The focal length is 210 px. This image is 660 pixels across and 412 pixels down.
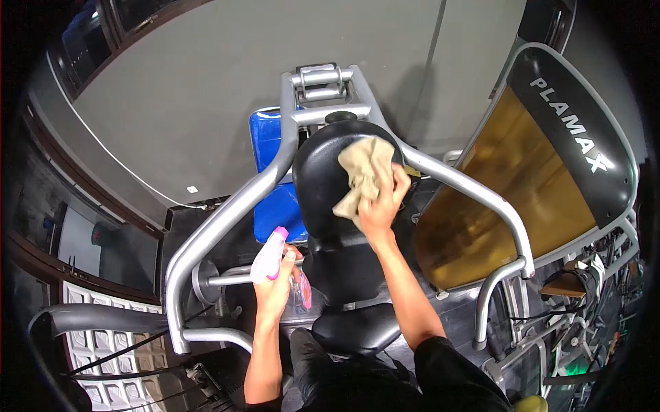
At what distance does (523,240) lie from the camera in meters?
0.414

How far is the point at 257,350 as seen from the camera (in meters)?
0.279

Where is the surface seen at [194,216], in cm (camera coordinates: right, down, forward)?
(-120.0, 4.9, 159.5)

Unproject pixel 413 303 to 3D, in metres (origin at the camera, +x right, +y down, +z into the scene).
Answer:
(0.157, 0.171, 0.344)

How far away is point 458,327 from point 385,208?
139.1cm

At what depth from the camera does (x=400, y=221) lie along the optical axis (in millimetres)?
1517

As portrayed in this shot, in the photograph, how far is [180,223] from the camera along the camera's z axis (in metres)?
1.572

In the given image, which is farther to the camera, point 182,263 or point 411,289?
point 182,263

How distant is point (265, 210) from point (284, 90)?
760mm

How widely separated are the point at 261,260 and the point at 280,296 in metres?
0.061

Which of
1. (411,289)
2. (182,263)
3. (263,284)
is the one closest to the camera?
(263,284)

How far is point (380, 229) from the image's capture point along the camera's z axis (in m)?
0.369

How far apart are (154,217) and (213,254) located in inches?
35.44

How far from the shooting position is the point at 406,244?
147.1 centimetres

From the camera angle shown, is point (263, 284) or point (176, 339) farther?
point (176, 339)

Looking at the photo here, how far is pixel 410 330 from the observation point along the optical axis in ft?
1.097

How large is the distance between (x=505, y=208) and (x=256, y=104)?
116.6 centimetres

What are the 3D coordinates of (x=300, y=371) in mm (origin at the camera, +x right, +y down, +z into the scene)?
(-100, 543, 560)

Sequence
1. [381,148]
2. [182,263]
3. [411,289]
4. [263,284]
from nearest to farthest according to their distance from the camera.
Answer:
1. [263,284]
2. [381,148]
3. [411,289]
4. [182,263]

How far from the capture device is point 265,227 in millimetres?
1184

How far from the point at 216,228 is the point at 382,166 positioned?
15.20 inches

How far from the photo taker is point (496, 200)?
451mm

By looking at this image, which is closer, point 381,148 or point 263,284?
point 263,284
